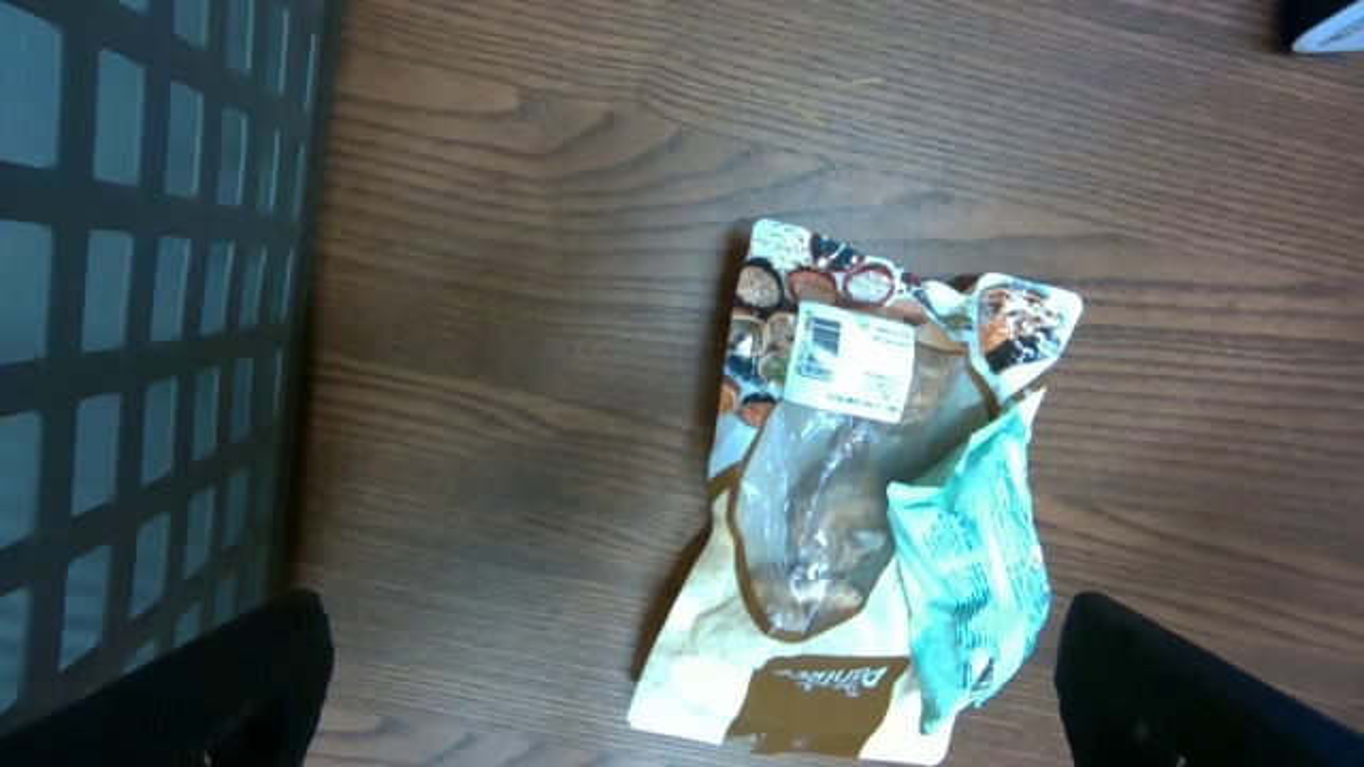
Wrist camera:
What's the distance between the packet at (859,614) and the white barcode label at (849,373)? about 104mm
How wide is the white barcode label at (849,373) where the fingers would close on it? about 50mm
